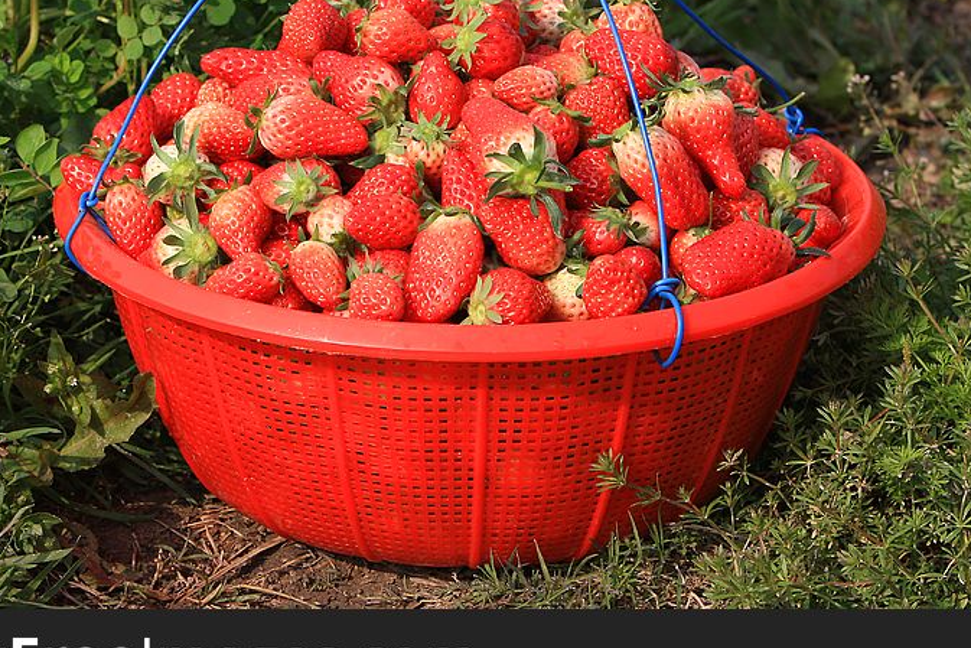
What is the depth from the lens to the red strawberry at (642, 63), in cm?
259.4
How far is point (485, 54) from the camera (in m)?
2.596
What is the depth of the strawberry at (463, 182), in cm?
240.6
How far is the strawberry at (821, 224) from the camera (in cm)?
258.4
